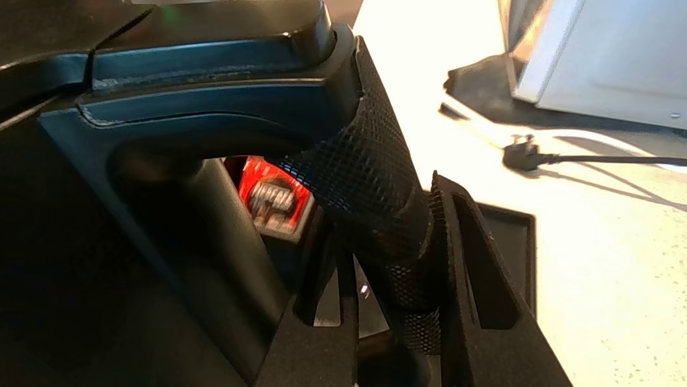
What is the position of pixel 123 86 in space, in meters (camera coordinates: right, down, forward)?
(-0.036, -0.018, 0.072)

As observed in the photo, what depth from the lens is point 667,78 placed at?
447 millimetres

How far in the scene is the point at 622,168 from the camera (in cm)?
46.9

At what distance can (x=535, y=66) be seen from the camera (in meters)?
0.472

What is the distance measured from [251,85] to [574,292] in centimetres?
37.9

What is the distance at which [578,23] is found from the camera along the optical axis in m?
0.427

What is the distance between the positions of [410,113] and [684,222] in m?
0.317

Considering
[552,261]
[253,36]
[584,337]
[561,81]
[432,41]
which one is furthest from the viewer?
[432,41]

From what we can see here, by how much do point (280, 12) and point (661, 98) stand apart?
1.796ft

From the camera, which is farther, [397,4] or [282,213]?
[397,4]

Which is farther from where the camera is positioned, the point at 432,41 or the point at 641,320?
the point at 432,41

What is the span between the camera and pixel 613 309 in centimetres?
34.8

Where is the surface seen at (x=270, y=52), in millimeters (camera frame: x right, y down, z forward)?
(-11, -22, 68)

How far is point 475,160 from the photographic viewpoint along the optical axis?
462 millimetres

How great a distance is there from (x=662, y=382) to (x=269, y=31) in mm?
392

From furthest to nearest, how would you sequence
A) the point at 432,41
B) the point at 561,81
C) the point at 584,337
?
1. the point at 432,41
2. the point at 561,81
3. the point at 584,337

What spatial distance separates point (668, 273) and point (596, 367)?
5.48 inches

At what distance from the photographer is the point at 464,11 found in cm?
71.8

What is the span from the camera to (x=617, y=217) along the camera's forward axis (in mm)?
419

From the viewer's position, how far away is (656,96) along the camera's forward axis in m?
0.466

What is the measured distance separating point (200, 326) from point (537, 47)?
0.471 metres

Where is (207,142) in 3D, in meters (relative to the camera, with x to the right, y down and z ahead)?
(-0.024, -0.009, 0.075)
